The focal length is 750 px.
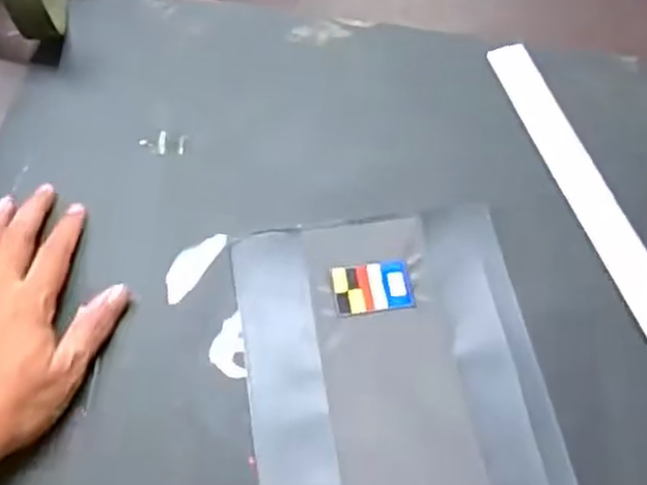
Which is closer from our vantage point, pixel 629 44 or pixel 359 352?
pixel 359 352

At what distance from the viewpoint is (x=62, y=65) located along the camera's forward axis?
0.577m

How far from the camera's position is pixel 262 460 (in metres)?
0.451

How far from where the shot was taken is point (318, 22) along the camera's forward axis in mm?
603

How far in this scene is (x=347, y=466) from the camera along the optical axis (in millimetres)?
448

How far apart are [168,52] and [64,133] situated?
10.3cm

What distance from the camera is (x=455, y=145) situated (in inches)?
21.55

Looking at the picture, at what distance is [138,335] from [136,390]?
0.035 meters

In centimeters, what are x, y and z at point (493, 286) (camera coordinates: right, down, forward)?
(10.7, 2.6, 49.6)

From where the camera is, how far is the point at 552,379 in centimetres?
47.4

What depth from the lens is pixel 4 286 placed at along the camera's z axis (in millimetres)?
452

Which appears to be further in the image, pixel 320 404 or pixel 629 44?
pixel 629 44

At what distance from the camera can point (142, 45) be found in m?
0.580

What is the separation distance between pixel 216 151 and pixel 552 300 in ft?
0.814

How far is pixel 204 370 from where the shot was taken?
47.0 cm

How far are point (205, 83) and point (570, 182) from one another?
0.276 meters

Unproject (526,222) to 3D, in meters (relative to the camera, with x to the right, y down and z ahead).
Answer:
(0.135, -0.015, 0.519)

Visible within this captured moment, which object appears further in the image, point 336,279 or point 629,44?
point 629,44

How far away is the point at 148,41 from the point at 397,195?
0.773ft

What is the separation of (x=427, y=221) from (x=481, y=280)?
0.170ft

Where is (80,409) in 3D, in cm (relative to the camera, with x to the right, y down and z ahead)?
(-14.7, 9.9, 45.8)
